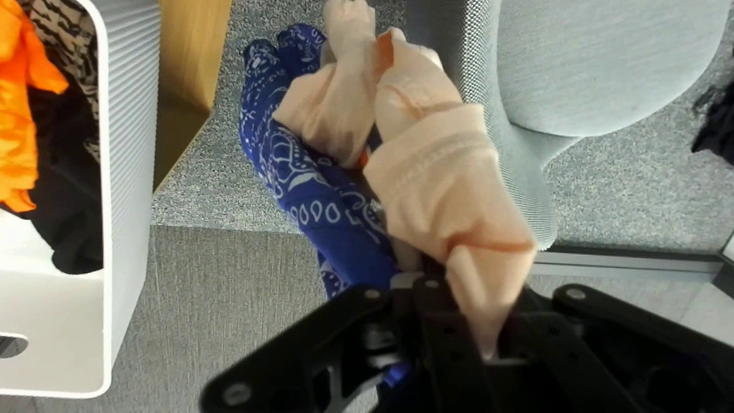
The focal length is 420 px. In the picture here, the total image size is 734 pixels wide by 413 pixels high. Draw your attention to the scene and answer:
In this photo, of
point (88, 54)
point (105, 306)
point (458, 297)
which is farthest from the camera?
point (105, 306)

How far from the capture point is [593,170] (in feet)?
4.219

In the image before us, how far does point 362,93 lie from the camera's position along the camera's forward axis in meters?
0.172

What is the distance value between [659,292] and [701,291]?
0.169 meters

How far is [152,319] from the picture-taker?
1.491 metres

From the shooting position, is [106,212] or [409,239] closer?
[409,239]

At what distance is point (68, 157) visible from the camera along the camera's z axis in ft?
1.139

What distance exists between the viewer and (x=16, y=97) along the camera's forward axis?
0.995 ft

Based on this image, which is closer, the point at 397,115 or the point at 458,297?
the point at 458,297

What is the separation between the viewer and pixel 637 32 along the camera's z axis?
0.647 metres

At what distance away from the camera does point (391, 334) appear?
121 millimetres

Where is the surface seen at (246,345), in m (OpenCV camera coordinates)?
(-0.460, 0.515, 1.588)

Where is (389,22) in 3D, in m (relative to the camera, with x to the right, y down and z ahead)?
(0.051, -0.467, 1.050)

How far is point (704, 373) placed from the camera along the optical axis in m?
0.093

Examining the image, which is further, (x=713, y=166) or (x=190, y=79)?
(x=713, y=166)

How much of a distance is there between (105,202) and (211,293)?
1.229 meters

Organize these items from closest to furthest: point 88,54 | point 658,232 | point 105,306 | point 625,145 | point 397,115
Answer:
point 397,115, point 88,54, point 105,306, point 625,145, point 658,232

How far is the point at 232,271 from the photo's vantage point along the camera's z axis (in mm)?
1426

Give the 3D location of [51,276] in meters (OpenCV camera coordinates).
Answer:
(-0.393, 0.083, 0.522)

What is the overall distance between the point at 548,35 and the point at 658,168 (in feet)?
3.072

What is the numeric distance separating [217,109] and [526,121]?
817 mm

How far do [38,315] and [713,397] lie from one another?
609mm

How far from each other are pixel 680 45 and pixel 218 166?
3.597 feet
